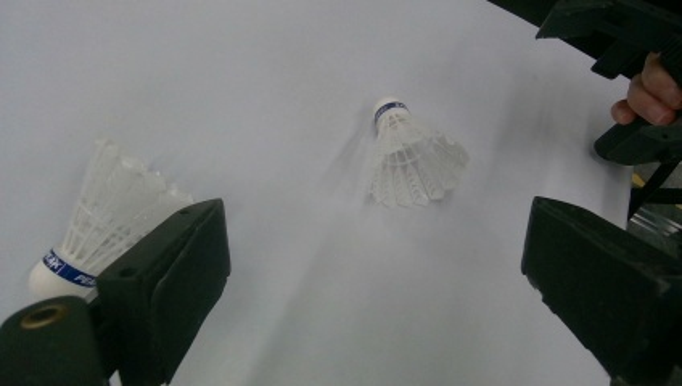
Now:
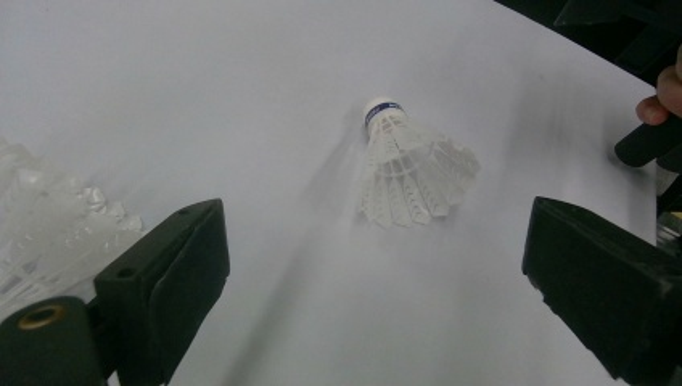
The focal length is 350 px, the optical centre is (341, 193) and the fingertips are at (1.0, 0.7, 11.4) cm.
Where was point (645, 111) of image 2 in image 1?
[617, 112]
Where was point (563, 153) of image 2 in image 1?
[548, 147]
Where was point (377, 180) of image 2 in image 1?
[384, 168]
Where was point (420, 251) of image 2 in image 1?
[419, 228]
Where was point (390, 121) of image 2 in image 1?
[395, 118]
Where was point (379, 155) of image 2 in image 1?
[386, 147]
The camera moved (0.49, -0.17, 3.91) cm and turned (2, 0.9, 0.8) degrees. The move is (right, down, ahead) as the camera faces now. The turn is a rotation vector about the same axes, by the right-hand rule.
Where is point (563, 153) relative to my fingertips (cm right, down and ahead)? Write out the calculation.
Match in image 1: (548, 147)
Lens distortion: small
With the camera's turn undone = (548, 147) rotated by (-2, -0.9, -0.8) degrees = (539, 157)
Shift in x = 539 - 563 = -24 px
Pixels from centre = 539 - 341 = 198 px
Depth = (focal length * move right - pixels from centre * move ahead) / shift = (350 * 0.49 - 198 * 3.91) / (-24) = (171.5 - 774.18) / (-24) = -602.68 / (-24) = 25.1 cm
Right of the camera ~ 16.1 cm
Down from the camera ~ -2.9 cm
Offset = (right, down, depth) - fingertips = (16.1, -2.9, 25.1) - (1.0, 0.7, 11.4) = (15.1, -3.6, 13.7) cm
Between the fingers? no
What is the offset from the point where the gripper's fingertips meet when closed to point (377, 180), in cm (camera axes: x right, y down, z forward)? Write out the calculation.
Match in image 1: (384, 168)
Lens distortion: small
With the camera's turn undone = (384, 168) rotated by (-2, -0.9, -0.8) degrees = (378, 180)
Shift in x = 378 - 377 = 1 px, too small to triangulate
Depth ~ 21.2 cm
Right of the camera = (x - centre x) * depth / focal length = (377 - 341) * 21.2 / 350 = 2.2 cm
Down from the camera = (y - centre y) * depth / focal length = (180 - 193) * 21.2 / 350 = -0.8 cm
Offset = (right, down, depth) - fingertips = (2.2, -0.8, 21.2) - (1.0, 0.7, 11.4) = (1.2, -1.5, 9.8) cm
Between the fingers? no
